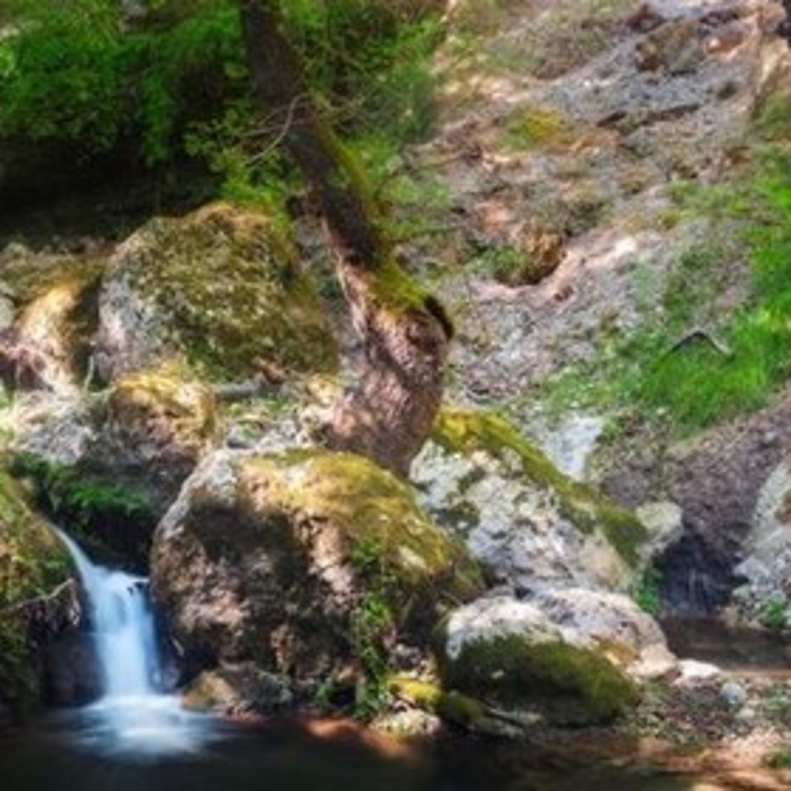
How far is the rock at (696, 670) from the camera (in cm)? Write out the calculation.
Edges: (678, 671), (722, 671)
Real size ≈ 26.6 cm
Apparent size = 722 - 678 = 44 px
Focal length ≈ 1430 px
Depth = focal length × real size / apparent size = 1430 × 26.6 / 44 = 864.5 cm
